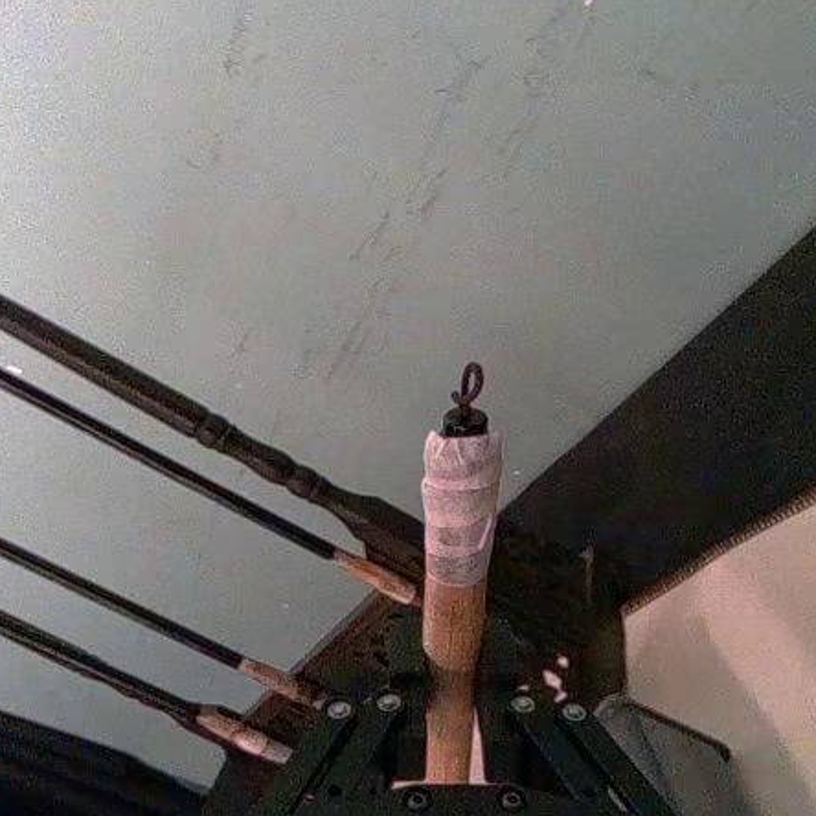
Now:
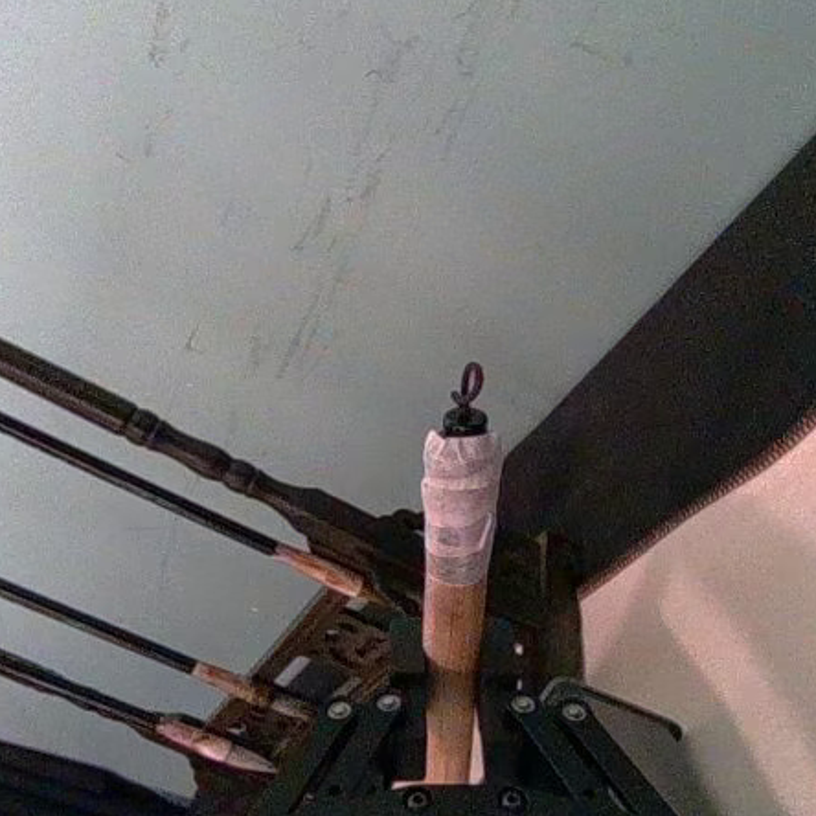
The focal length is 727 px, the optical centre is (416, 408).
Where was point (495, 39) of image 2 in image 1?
[563, 63]
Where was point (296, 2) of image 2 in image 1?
[371, 22]
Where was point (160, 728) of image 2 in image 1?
[200, 719]
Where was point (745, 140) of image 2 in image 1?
[806, 169]
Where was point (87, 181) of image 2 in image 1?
[155, 185]
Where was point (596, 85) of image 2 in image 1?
[661, 111]
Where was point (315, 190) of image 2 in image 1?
[376, 202]
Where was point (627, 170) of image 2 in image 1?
[687, 194]
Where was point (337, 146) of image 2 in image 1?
[401, 160]
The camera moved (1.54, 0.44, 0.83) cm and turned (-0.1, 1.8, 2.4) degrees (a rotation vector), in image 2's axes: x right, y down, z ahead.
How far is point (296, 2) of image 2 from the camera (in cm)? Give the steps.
In image 1: (371, 22)
Lens distortion: small
With the camera's turn undone = (371, 22) rotated by (0.1, -1.8, -2.4) degrees = (332, 22)
Parallax in x = 332 - 296 = 36 px
Pixels from centre = 332 - 416 = -84 px
Depth = (focal length · move right - pixels from centre · move ahead) / parallax = (727 · 1.54 - (-84) · 0.83) / 36 = (1119.58 - (-69.72)) / 36 = 1189.3 / 36 = 33.0 cm
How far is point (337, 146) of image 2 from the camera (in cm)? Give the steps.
In image 1: (401, 160)
Lens distortion: small
With the camera's turn undone = (401, 160) rotated by (0.1, -1.8, -2.4) degrees = (368, 160)
Parallax in x = 368 - 337 = 31 px
Pixels from centre = 368 - 416 = -48 px
Depth = (focal length · move right - pixels from centre · move ahead) / parallax = (727 · 1.54 - (-48) · 0.83) / 31 = (1119.58 - (-39.84)) / 31 = 1159.42 / 31 = 37.4 cm
